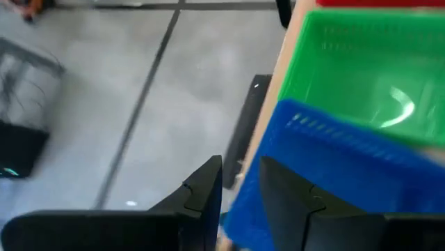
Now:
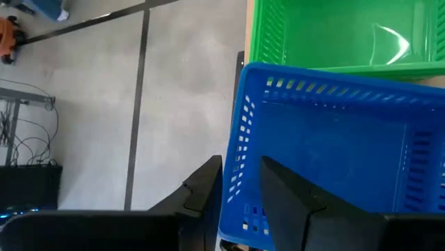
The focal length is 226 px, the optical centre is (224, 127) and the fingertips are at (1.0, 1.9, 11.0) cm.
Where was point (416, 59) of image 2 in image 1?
[417, 128]
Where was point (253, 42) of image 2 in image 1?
[287, 78]
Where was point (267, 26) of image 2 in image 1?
[300, 67]
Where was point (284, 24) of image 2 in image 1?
[313, 67]
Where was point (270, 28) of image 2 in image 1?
[302, 68]
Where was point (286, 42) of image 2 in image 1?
[312, 83]
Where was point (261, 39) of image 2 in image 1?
[294, 77]
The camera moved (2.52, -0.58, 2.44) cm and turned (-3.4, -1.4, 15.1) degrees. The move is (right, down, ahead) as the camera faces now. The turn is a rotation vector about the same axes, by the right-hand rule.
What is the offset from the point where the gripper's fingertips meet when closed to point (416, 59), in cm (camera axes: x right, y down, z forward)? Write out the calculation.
Same point in image 1: (417, 128)
Lens distortion: small
Corrected for the turn = (417, 128) rotated by (3.4, 1.4, -15.1) degrees = (420, 62)
Disparity in x = 420 - 416 = 4 px, too small to triangulate
Estimated depth: about 20.3 cm
Right of the camera: about 17.6 cm
Down from the camera: about -6.2 cm
From the fingertips = (right, down, depth) - fingertips = (17.6, -6.2, 20.3) - (1.0, 1.9, 11.0) = (16.6, -8.1, 9.3) cm
Between the fingers? no
